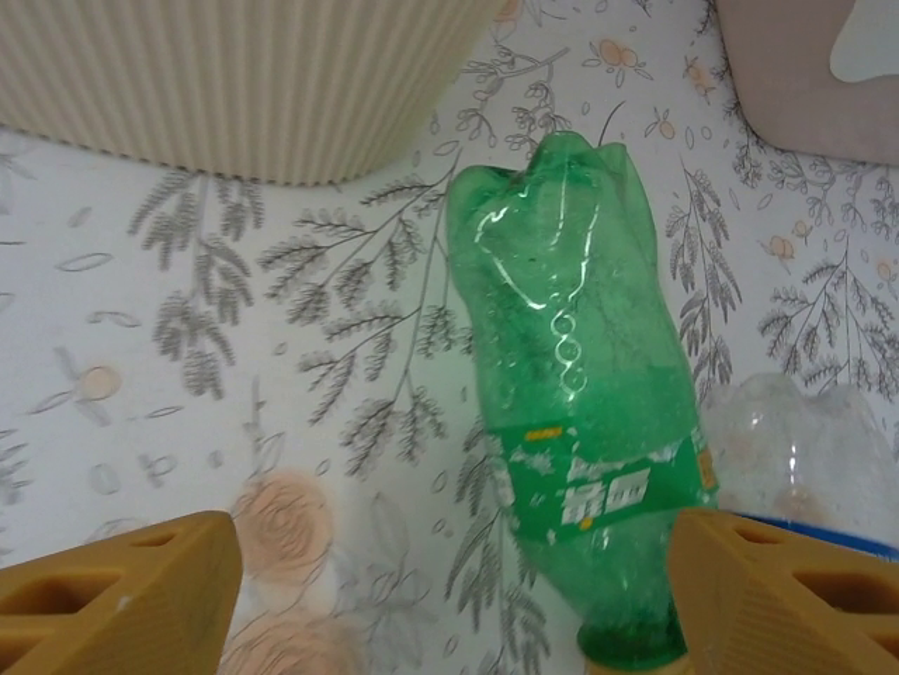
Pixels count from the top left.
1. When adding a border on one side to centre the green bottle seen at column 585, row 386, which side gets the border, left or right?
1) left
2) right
2) right
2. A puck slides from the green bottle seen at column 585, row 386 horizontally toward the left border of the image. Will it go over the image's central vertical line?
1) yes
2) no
1) yes
